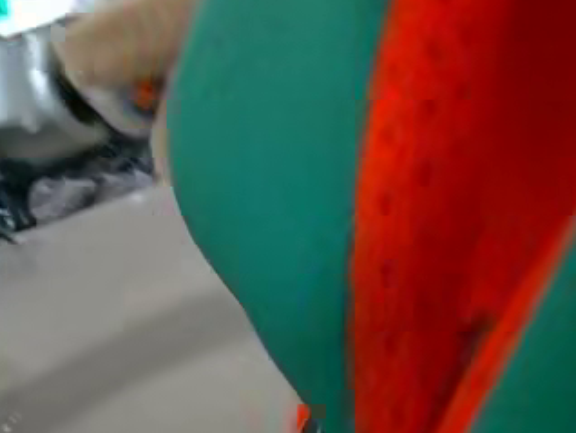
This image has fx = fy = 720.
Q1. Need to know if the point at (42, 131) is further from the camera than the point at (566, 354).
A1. yes

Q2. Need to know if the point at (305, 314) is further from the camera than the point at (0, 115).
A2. no

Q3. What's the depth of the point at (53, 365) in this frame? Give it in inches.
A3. approximately 18.2 inches

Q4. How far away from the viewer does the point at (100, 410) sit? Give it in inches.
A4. approximately 16.4 inches

